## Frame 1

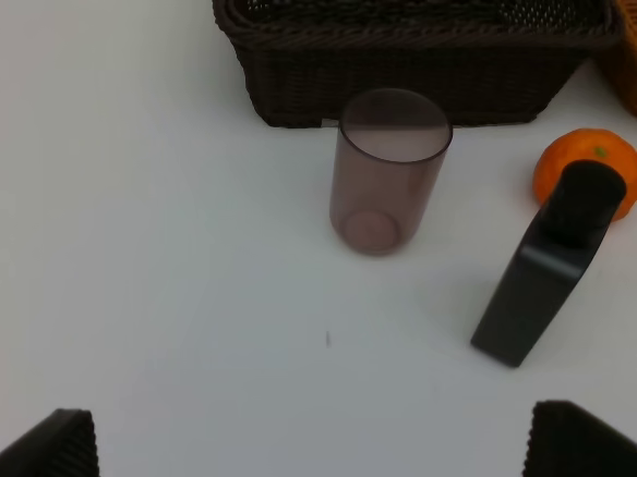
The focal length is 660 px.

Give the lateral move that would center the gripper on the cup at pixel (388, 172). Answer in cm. Right by 5.3 cm
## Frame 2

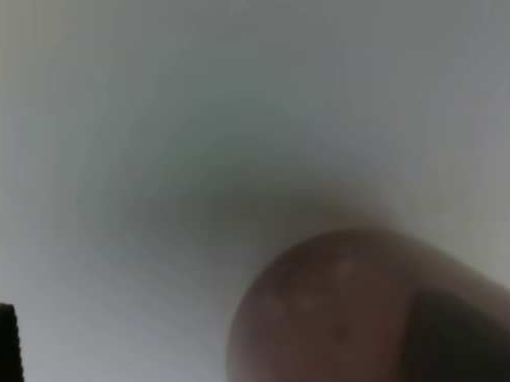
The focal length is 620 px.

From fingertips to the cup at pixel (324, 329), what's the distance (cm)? Approximately 4.1 cm
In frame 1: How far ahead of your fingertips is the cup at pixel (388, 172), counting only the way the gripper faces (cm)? Approximately 27.3 cm
